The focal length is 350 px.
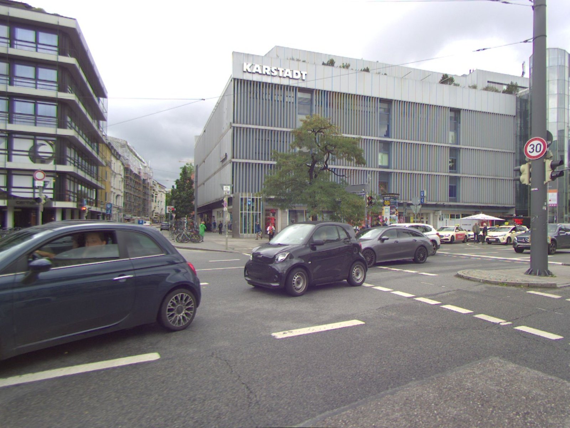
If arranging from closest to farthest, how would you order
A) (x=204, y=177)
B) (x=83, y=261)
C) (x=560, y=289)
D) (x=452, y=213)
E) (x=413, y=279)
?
(x=83, y=261) < (x=560, y=289) < (x=413, y=279) < (x=452, y=213) < (x=204, y=177)

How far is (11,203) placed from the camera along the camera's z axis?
116 feet

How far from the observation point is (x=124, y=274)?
4423 millimetres

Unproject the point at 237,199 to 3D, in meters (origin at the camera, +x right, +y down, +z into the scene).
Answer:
(-4.84, -1.48, 36.56)

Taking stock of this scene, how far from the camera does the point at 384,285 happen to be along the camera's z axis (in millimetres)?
8381

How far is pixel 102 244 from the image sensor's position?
4.57 metres

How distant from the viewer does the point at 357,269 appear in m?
8.55

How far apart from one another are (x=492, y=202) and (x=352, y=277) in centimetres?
5173

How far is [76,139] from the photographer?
1539 inches

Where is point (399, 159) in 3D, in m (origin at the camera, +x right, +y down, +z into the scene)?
(15.69, -7.15, 47.16)

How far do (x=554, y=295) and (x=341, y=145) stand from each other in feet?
64.3

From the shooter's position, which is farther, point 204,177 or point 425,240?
point 204,177

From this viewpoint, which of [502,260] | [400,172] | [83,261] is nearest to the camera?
[83,261]

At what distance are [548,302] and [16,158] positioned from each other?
44304mm

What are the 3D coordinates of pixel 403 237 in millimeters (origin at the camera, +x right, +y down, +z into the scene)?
(4622, 854, 13430)

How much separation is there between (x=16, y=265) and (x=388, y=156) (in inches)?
1876

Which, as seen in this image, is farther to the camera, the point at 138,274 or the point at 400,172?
the point at 400,172

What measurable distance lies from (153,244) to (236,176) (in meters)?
37.0

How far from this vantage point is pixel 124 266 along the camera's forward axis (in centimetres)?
444

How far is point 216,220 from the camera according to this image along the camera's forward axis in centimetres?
5364

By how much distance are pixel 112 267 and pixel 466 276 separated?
8.25 meters

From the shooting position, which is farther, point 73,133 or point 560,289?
point 73,133

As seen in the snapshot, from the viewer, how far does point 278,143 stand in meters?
43.4
